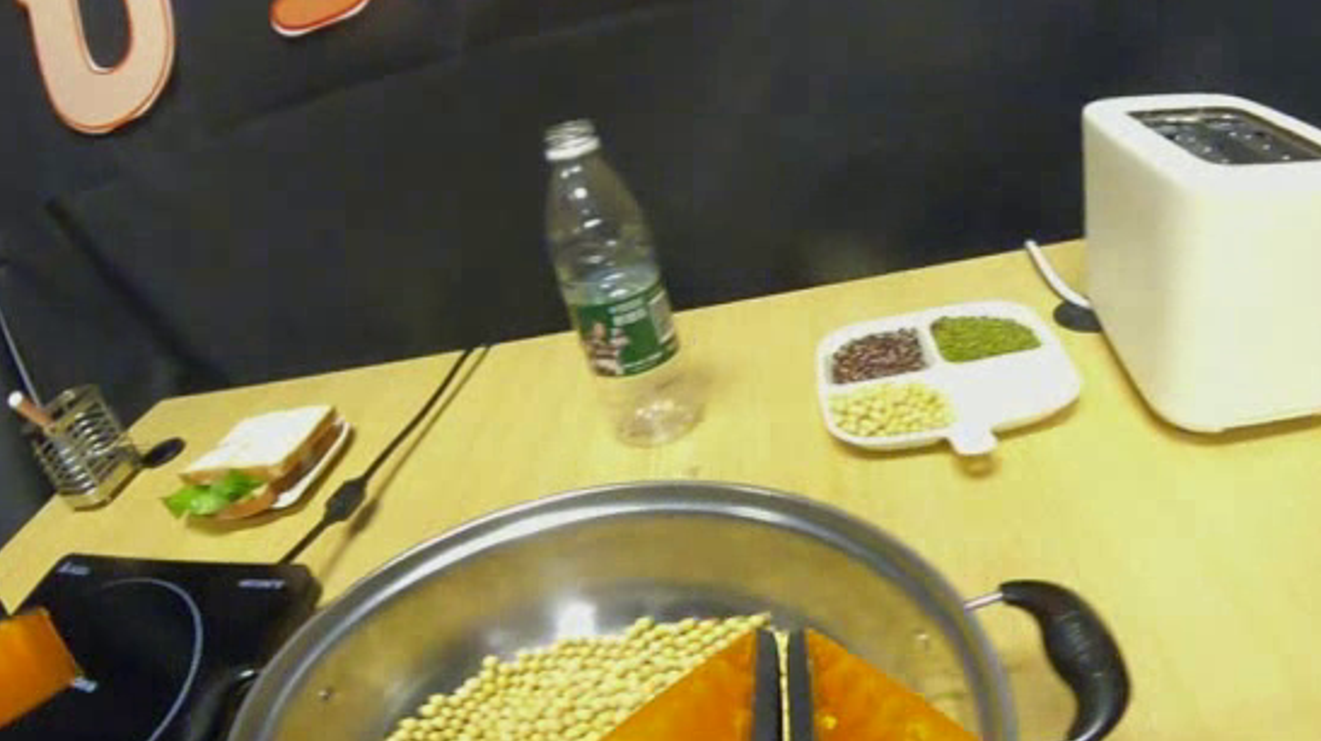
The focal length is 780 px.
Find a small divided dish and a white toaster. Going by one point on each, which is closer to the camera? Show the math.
Small divided dish: at (1001, 392), depth ≈ 42.1 cm
White toaster: at (1225, 194), depth ≈ 29.3 cm
Compare the depths: 29.3 < 42.1
Closer: white toaster
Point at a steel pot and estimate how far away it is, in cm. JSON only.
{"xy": [658, 549], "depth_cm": 29.7}
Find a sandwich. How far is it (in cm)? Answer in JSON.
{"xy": [249, 471], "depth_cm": 44.3}
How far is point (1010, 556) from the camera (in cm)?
32.4
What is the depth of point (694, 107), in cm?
66.8
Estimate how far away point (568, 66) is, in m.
0.643
